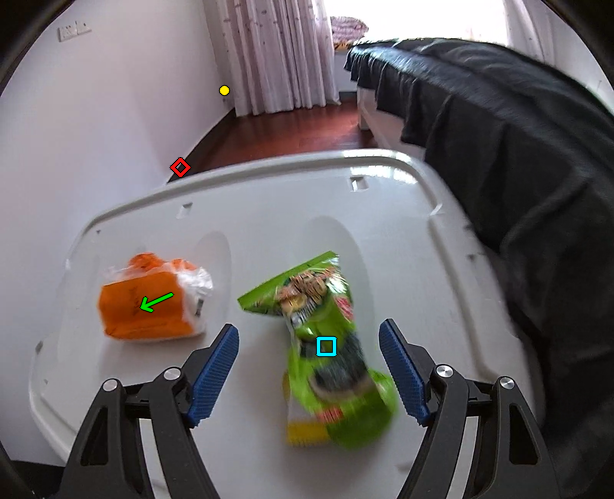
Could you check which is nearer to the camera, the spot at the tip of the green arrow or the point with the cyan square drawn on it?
The point with the cyan square drawn on it
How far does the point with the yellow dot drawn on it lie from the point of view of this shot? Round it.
54 in
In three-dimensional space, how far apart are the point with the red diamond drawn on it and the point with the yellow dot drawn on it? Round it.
37 in
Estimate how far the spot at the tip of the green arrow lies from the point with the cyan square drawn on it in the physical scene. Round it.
6 in
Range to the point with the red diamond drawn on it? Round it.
40 in
